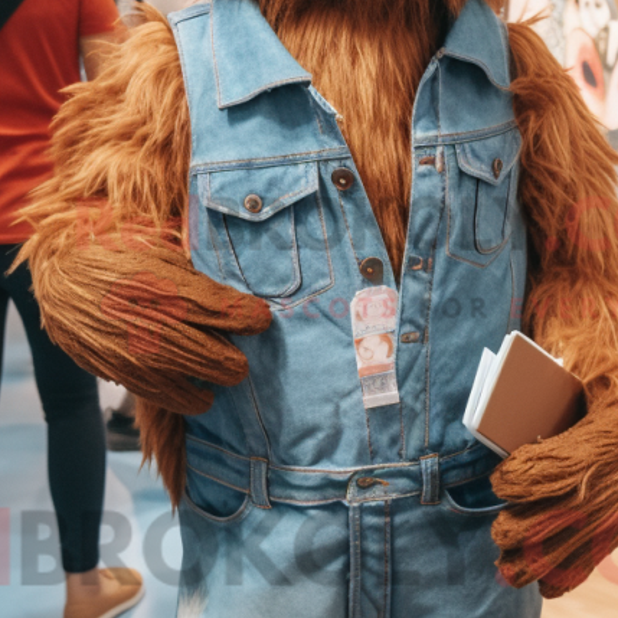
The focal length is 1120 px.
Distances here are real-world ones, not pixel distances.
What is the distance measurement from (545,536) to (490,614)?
0.15 meters

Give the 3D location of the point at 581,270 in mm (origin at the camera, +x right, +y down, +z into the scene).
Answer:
(273, -39, 1112)

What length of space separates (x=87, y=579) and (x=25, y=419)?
1.24m

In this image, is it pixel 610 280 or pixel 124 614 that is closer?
pixel 610 280

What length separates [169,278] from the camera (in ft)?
3.11

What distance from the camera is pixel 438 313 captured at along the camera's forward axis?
999 mm

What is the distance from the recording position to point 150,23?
1076mm

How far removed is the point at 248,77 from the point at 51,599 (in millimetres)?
1550

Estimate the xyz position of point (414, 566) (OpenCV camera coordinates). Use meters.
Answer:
(0.09, 0.23, 1.02)

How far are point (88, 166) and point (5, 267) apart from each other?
0.87 m

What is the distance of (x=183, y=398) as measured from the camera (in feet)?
3.20

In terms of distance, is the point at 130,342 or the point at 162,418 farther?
the point at 162,418

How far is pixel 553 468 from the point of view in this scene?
94cm

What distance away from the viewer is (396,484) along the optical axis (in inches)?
39.5

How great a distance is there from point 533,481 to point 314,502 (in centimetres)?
20

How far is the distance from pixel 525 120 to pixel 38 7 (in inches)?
40.3

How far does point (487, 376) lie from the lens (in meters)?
0.93

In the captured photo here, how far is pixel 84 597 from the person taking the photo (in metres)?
2.10

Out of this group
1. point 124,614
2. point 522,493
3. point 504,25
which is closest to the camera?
point 522,493

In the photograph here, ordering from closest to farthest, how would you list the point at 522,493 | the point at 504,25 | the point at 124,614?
the point at 522,493 → the point at 504,25 → the point at 124,614

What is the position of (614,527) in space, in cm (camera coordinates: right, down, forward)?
(27, 19, 99)

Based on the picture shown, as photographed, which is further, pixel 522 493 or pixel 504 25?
pixel 504 25

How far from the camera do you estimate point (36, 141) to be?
189cm
